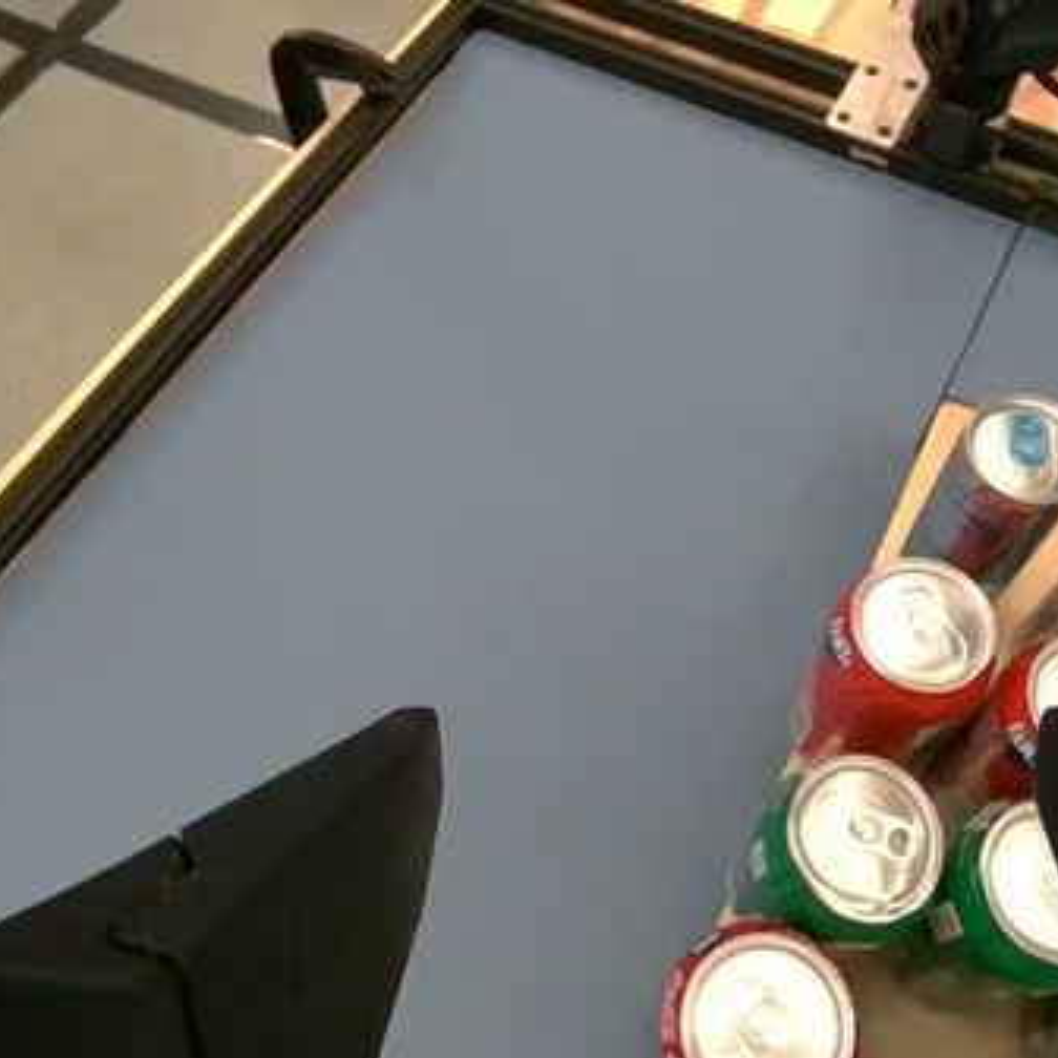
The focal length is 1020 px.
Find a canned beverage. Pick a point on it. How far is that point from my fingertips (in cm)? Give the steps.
Where the fingertips would meet: at (740, 756), depth ≈ 11.0 cm
Canned beverage: at (757, 1002), depth ≈ 32.4 cm
Ahead = object depth − fingertip depth = 32.4 − 11.0 = 21.4 cm
Right of the fingertips ≈ 2.6 cm
Down from the fingertips ≈ 11.6 cm
Straight-line distance = √(ahead² + right² + down²) = √(21.4² + 2.6² + 11.6²) = 24.5 cm
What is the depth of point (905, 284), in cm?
68.3
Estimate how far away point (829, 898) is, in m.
0.34
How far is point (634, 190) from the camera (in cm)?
71.0
